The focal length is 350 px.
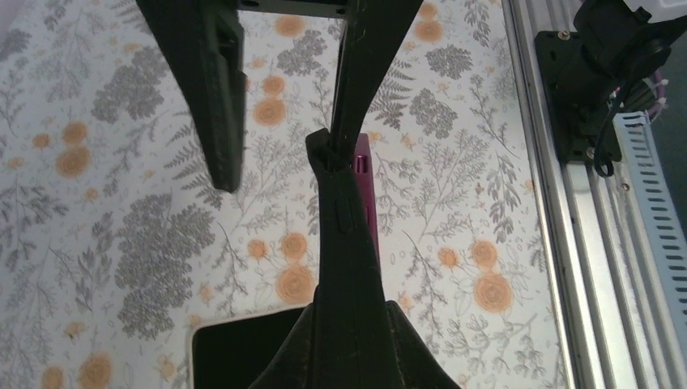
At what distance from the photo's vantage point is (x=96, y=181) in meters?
0.402

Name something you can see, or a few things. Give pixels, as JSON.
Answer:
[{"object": "phone case", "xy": [369, 188]}]

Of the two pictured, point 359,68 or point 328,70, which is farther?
point 328,70

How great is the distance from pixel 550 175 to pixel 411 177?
6.45 inches

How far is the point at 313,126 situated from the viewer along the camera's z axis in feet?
1.414

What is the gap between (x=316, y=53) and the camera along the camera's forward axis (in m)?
0.475

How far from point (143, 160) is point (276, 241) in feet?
0.631

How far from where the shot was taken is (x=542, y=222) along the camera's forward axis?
1.271 ft

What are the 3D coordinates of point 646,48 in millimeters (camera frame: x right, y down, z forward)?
(275, -132, 316)

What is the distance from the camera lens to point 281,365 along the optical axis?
0.060 meters

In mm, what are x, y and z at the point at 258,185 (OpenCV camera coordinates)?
(-100, -10, 402)

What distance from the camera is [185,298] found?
355 mm

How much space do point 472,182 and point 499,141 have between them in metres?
0.069

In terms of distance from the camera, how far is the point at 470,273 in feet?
1.202

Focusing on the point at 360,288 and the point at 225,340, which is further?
the point at 225,340

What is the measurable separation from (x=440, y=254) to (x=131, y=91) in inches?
17.01

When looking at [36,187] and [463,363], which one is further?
[36,187]

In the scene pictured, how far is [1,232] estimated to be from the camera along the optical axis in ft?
1.244
